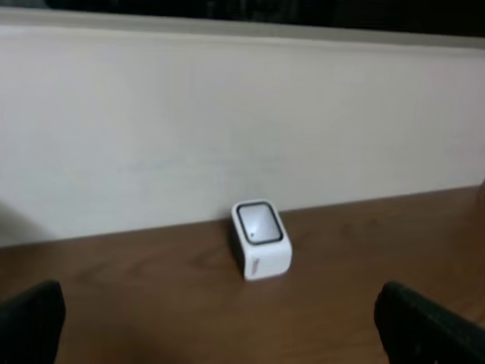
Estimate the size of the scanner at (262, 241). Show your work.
Actual size ≈ 13.6 cm
Endpoints: (254, 201), (269, 276)
Size in the image = √((269 - 254)² + (276 - 201)²) = 76 px
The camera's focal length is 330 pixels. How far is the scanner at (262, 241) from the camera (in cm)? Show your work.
Distance = focal length × actual size / size in the image = 330 × 13.6 / 76 = 59.1 cm
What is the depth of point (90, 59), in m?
0.447
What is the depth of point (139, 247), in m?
0.614
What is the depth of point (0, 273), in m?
0.533
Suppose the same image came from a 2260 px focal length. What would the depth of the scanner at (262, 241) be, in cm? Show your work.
Distance = focal length × actual size / size in the image = 2260 × 13.6 / 76 = 404.4 cm
